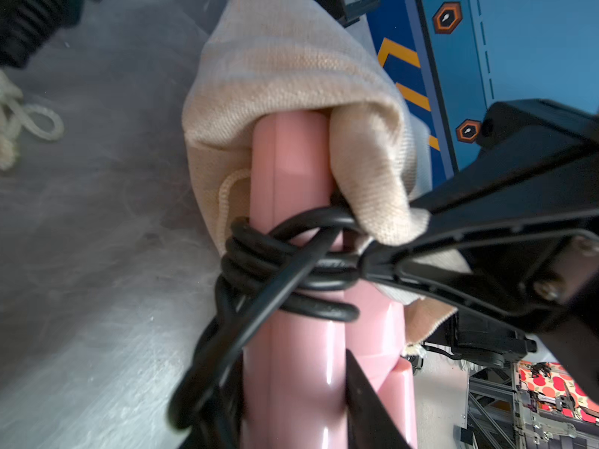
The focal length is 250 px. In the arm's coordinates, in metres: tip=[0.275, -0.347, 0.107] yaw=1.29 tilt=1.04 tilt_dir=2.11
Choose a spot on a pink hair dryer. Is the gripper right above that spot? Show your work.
Pink hair dryer: pixel (324, 345)
Spot straight below the gripper: (183, 331)
Error right in the image ~ -0.017 m, after correcting for the viewing angle (in raw pixels, the point is right of the landing spot)
Error up in the image ~ 0.013 m, after correcting for the viewing angle (in raw pixels, the point is below the landing spot)
Image right, in the arm's axes = (cos(yaw), sin(yaw)) = (cos(1.29), sin(1.29)) = (0.277, 0.961)
Image up, in the arm's axes = (-sin(yaw), cos(yaw)) = (-0.961, 0.277)
Move = error right * image right + error up * image up = -0.017 * (0.277, 0.961) + 0.013 * (-0.961, 0.277) = (-0.017, -0.013) m
Goal = tip + move = (0.275, -0.347) + (-0.017, -0.013) = (0.258, -0.360) m
Length of the move = sqrt((-0.017)**2 + (-0.013)**2) = 0.021 m
Lined up (within 0.02 m)? 0.021 >= 0.02, so no
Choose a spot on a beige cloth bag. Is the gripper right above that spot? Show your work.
Beige cloth bag: pixel (281, 60)
Spot straight below the gripper: (183, 331)
Error right in the image ~ -0.033 m, after correcting for the viewing angle (in raw pixels, the point is right of the landing spot)
Error up in the image ~ 0.088 m
Image right, in the arm's axes = (cos(yaw), sin(yaw)) = (cos(1.29), sin(1.29)) = (0.277, 0.961)
Image up, in the arm's axes = (-sin(yaw), cos(yaw)) = (-0.961, 0.277)
Move = error right * image right + error up * image up = -0.033 * (0.277, 0.961) + 0.088 * (-0.961, 0.277) = (-0.094, -0.007) m
Goal = tip + move = (0.275, -0.347) + (-0.094, -0.007) = (0.181, -0.354) m
Length of the move = sqrt((-0.094)**2 + (-0.007)**2) = 0.094 m
Lined up (within 0.02 m)? 0.094 >= 0.02, so no
